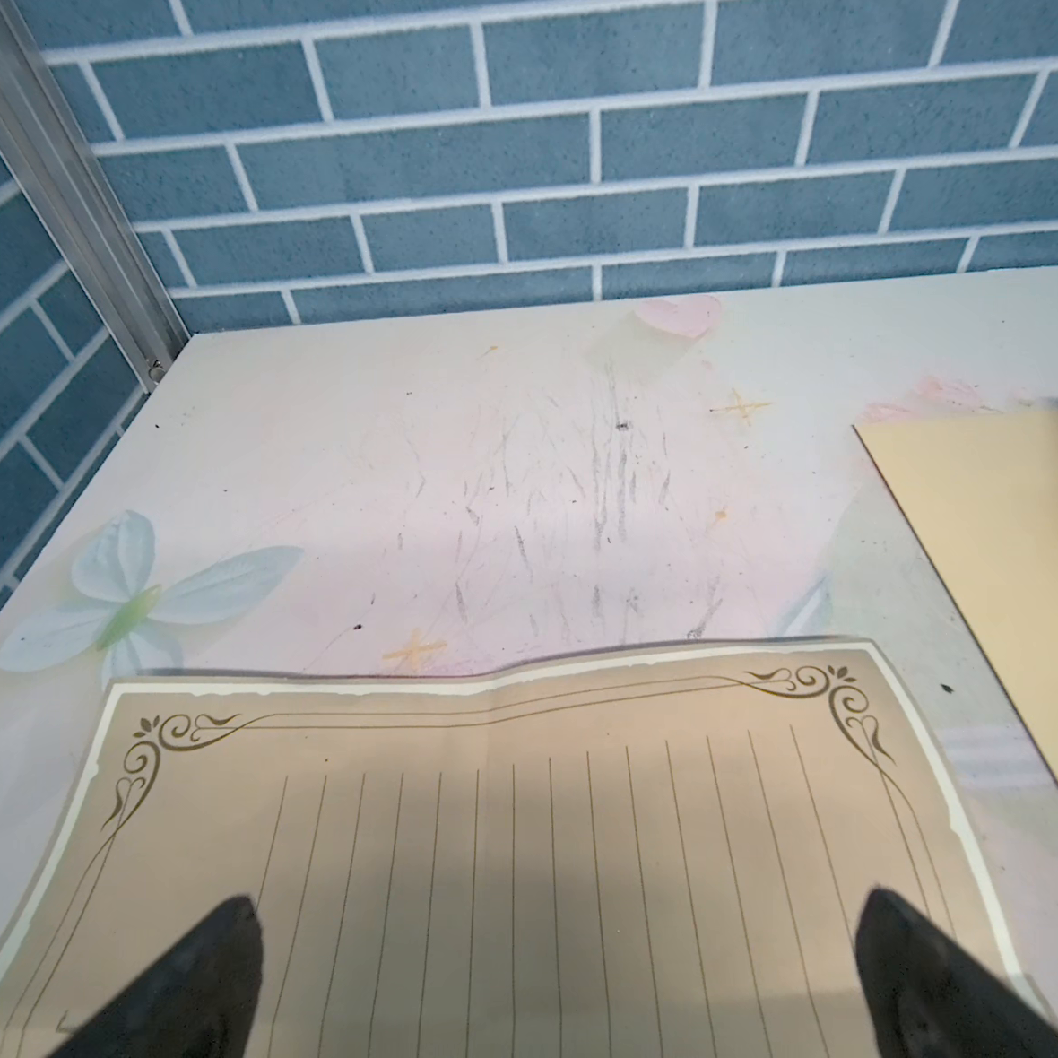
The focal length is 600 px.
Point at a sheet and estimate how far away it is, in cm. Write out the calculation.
Location: (555, 858)
Endpoints: (40, 871), (976, 845)
Span in the image = sqrt((976 - 40)^2 + (871 - 845)^2) = 936 px
Actual span ≈ 28.2 cm
Distance from the camera = focal length * actual span / span in the image = 600 * 28.2 / 936 = 18.1 cm
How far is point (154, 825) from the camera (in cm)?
19.4
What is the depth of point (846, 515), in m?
0.256
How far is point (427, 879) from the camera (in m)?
0.178
